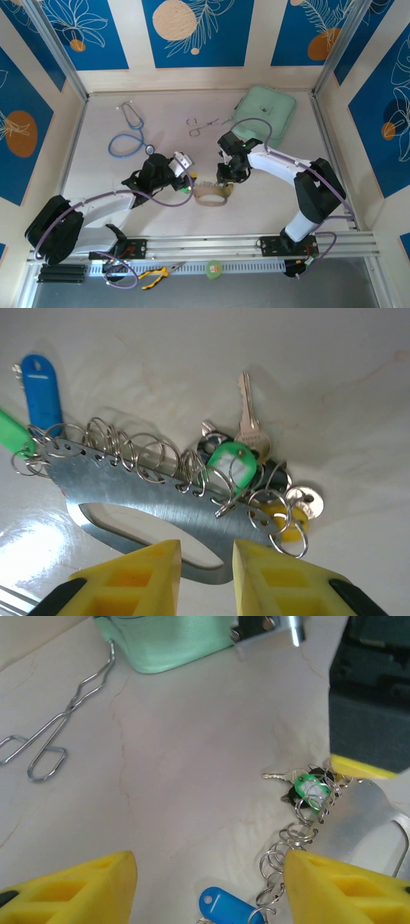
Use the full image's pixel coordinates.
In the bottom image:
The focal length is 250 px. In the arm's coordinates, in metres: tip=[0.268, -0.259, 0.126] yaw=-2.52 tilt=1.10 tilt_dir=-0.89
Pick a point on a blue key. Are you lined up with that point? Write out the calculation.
Blue key: pixel (224, 908)
Where the gripper would land if lowered straight down: (225, 909)
Offset right in the image ≈ -0.001 m
Offset up in the image ≈ 0.000 m
Image right, in the arm's axes = (cos(yaw), sin(yaw)) = (cos(-2.52), sin(-2.52)) = (-0.813, -0.582)
Image up, in the arm's axes = (-sin(yaw), cos(yaw)) = (0.582, -0.813)
Move = offset right * image right + offset up * image up = -0.001 * (-0.813, -0.582) + 0.000 * (0.582, -0.813) = (0.001, 0.001) m
Goal = tip + move = (0.268, -0.259) + (0.001, 0.001) = (0.269, -0.258) m
Length of the move = sqrt(0.001^2 + 0.001^2) = 0.001 m
Lined up (within 0.02 m)? 0.001 < 0.02, so yes
